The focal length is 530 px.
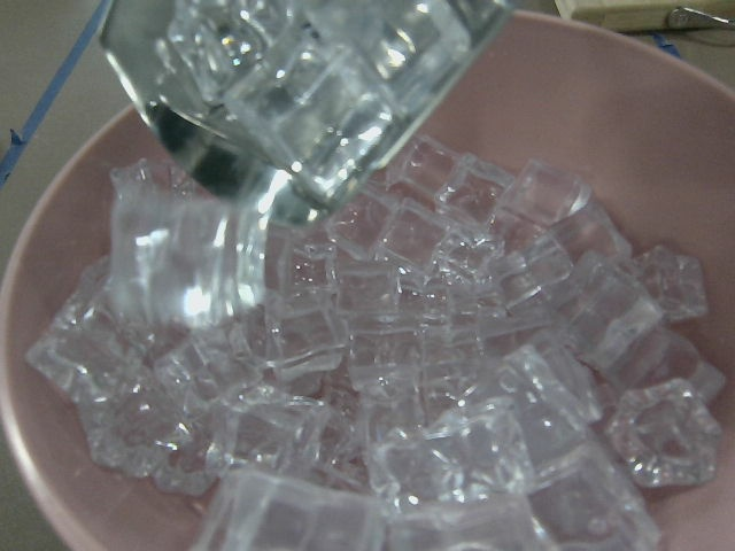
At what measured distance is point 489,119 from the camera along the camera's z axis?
0.696 feet

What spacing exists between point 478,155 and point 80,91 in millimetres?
275

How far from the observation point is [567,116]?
19.8cm

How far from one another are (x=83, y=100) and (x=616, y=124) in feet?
1.038

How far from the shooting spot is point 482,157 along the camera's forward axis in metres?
0.220

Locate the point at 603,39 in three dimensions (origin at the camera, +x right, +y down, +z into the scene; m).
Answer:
(0.079, -0.080, 0.179)

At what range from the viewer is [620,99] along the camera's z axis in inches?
7.23

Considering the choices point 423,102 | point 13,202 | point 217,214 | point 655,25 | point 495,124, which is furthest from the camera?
point 655,25

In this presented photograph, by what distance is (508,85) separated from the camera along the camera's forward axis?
204 mm

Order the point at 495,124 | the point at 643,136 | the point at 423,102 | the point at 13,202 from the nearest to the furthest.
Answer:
the point at 423,102, the point at 643,136, the point at 495,124, the point at 13,202

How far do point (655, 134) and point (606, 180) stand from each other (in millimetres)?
25

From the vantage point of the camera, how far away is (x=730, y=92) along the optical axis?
15.6 cm

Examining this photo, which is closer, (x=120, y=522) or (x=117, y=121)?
(x=120, y=522)

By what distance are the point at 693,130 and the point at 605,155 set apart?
32 mm

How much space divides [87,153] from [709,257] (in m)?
0.201

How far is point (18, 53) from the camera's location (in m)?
0.381

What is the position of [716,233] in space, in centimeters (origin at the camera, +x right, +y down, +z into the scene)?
(11.2, -1.5, 17.1)

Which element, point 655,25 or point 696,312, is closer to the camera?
point 696,312

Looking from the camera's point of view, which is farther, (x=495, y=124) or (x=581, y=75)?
(x=495, y=124)

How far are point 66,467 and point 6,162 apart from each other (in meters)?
0.265

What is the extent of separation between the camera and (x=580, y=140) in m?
0.200

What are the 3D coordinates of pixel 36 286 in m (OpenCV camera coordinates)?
(-0.092, 0.002, 0.148)

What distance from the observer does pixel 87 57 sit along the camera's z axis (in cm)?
37.2
